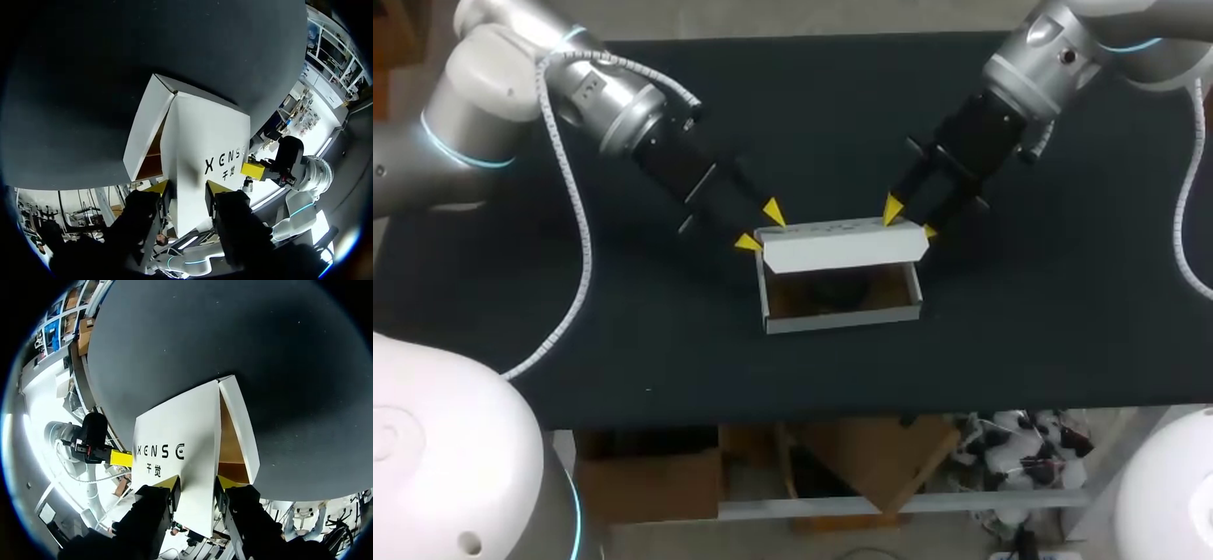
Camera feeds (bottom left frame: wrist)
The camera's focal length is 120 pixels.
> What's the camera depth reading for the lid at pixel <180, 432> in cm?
13.8
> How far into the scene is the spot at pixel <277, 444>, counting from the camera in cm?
13.7
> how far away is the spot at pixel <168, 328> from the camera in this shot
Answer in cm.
12.8
